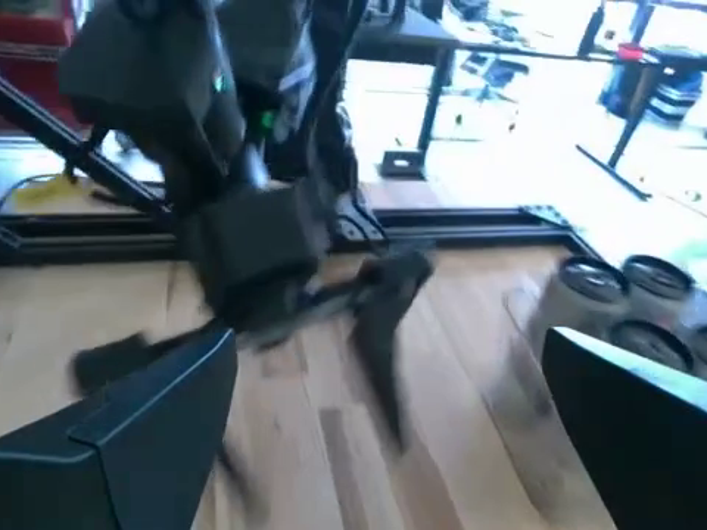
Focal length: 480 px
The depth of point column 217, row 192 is 24.7 centimetres.
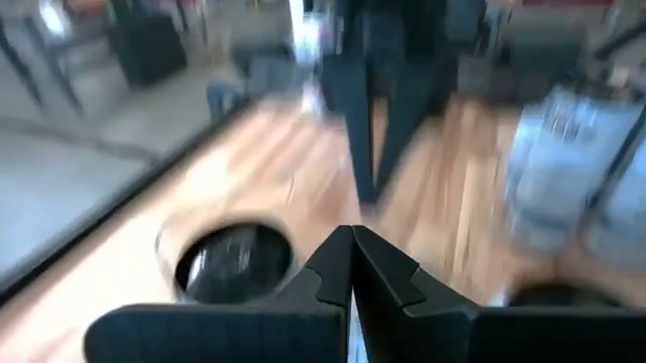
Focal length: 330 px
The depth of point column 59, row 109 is 308.7 centimetres.
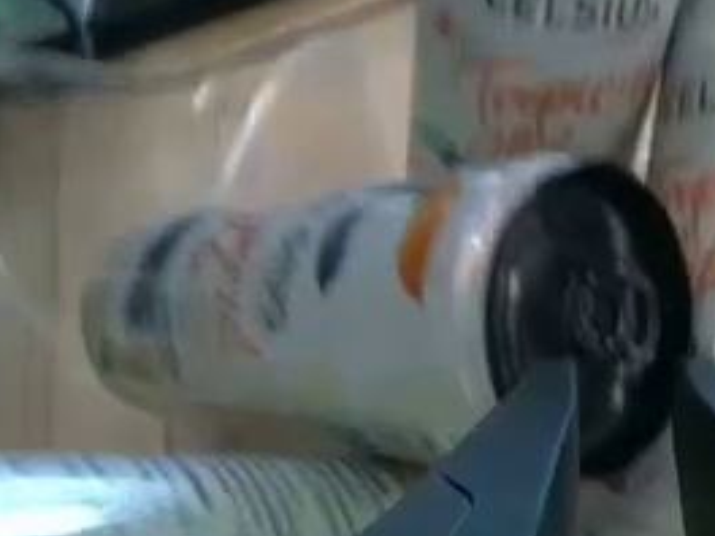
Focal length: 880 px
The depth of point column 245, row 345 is 15.6 centimetres.
